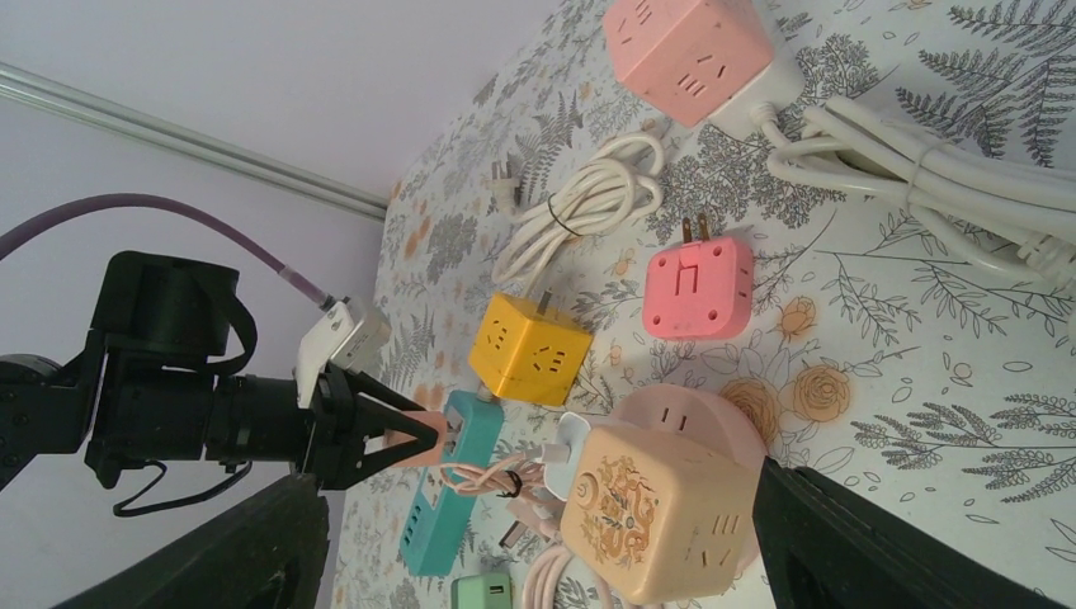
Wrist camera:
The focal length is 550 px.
<question>If the image were mirrored left-to-right, which side would the yellow cube adapter be on relative to the plug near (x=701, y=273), left or right?</question>
<answer>Right.</answer>
<question>Which image half, left or right, should the arm drop a lid in so it shares a side with the plug?</question>
<answer>Right.</answer>
